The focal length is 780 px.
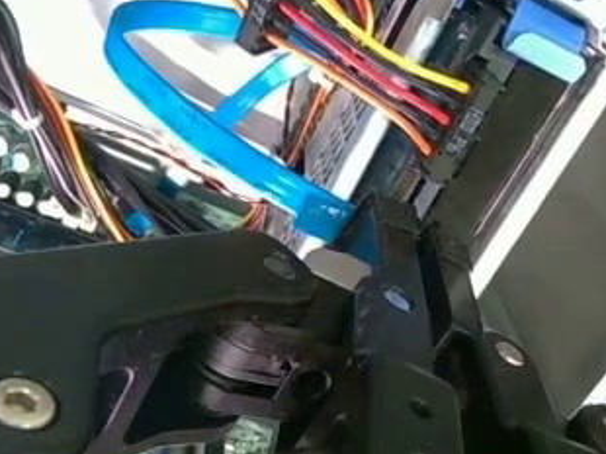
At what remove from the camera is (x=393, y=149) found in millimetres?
180

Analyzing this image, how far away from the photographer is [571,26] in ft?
0.52

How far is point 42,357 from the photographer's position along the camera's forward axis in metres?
0.08

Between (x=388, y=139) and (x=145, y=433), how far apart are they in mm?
100

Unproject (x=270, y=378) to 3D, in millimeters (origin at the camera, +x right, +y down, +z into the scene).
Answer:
(-5, 22, 110)

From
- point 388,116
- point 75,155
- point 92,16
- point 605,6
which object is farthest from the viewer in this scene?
point 92,16

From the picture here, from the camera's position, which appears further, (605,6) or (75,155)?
(75,155)

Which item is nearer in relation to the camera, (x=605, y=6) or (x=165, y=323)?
(x=165, y=323)

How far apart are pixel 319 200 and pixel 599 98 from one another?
6.7cm

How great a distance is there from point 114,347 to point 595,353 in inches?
6.56

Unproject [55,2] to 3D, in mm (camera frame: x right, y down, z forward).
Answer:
(-94, -85, 311)

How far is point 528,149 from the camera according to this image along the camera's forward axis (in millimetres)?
174

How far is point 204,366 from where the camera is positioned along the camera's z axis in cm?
10.7

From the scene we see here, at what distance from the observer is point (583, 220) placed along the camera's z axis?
0.26m

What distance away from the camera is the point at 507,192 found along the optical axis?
7.06 inches

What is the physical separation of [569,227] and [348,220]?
0.474ft

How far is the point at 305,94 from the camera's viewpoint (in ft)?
0.87

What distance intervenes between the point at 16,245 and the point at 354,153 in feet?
0.58

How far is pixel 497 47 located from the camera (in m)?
0.16

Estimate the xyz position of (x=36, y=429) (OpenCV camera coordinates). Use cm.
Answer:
(-2.3, 1.8, 6.8)

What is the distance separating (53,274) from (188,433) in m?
0.03

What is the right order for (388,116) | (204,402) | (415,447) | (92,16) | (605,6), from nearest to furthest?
(415,447) < (204,402) < (605,6) < (388,116) < (92,16)

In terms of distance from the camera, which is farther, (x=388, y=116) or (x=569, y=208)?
(x=569, y=208)
